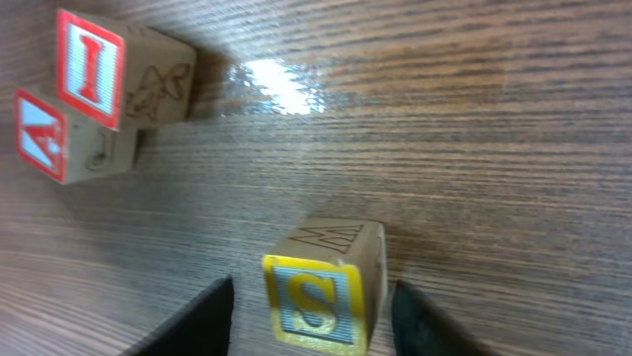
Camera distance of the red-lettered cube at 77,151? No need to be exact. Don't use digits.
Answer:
Five inches
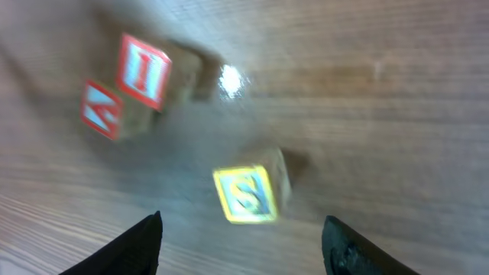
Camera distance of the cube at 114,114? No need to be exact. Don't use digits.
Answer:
Six inches
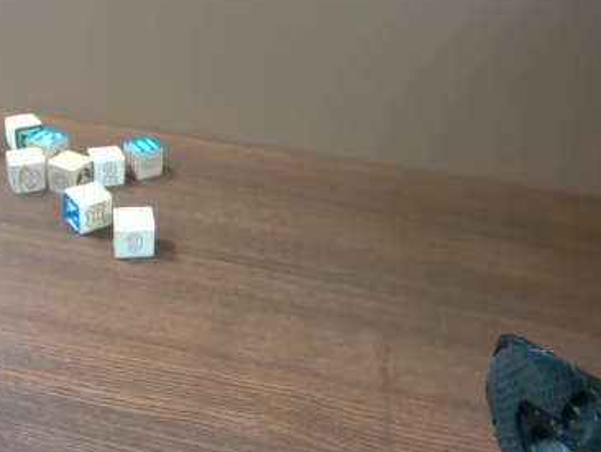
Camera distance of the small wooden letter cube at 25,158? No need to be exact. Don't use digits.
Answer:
Nineteen inches
